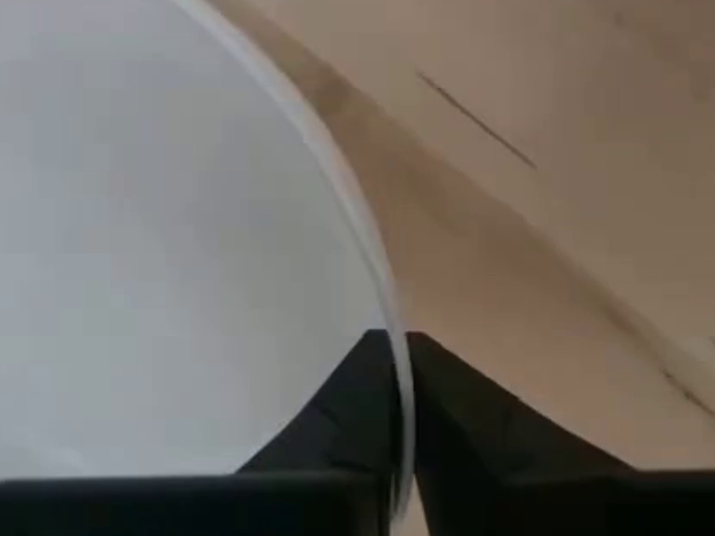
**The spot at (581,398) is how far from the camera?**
About 13.4 cm

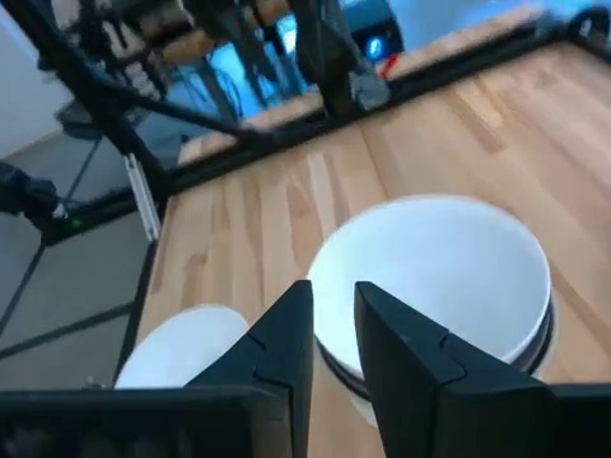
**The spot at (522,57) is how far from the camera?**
About 66.9 cm

